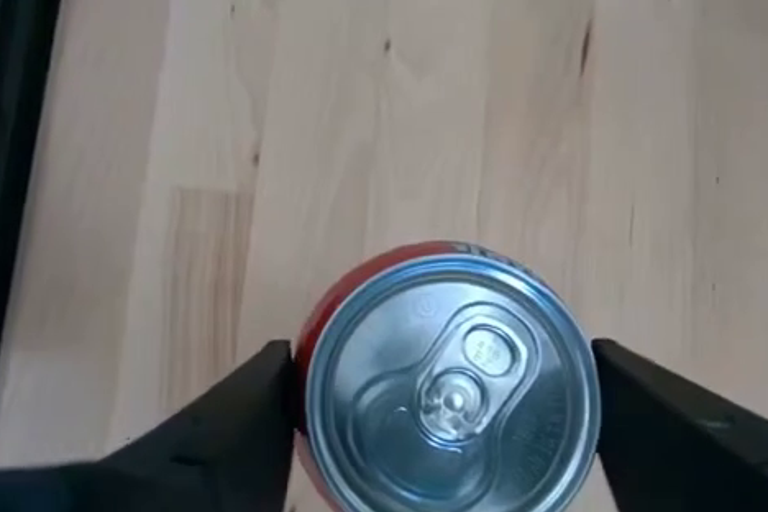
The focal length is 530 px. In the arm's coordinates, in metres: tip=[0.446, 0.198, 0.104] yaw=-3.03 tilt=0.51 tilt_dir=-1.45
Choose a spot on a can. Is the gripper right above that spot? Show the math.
Can: at (445, 355)
Spot straight below the gripper: (442, 380)
Gap right in the image ≈ -0.001 m
Gap up in the image ≈ 0.005 m
Image right, in the arm's axes = (cos(yaw), sin(yaw)) = (cos(-3.03), sin(-3.03)) = (-0.994, -0.111)
Image up, in the arm's axes = (-sin(yaw), cos(yaw)) = (0.111, -0.994)
Move = gap right × image right + gap up × image up = -0.001 × (-0.994, -0.111) + 0.005 × (0.111, -0.994) = (0.002, -0.005) m
Target = tip + move = (0.446, 0.198) + (0.002, -0.005) = (0.448, 0.193) m
Distance to move = √(0.002² + (-0.005)²) = 0.005 m
Lined up (within 0.02 m)? 0.005 < 0.02, so yes
